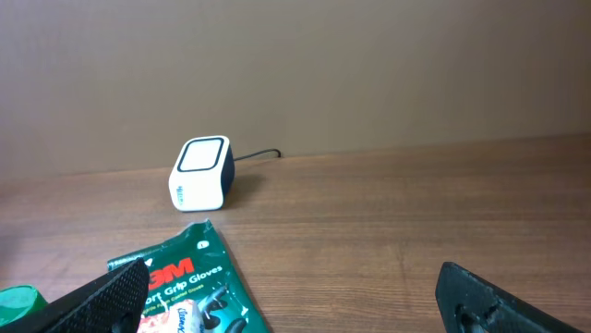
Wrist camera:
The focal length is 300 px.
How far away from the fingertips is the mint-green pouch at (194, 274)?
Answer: The gap is 28 centimetres.
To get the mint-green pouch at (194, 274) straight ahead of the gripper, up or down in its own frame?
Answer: It's down in the gripper's frame.
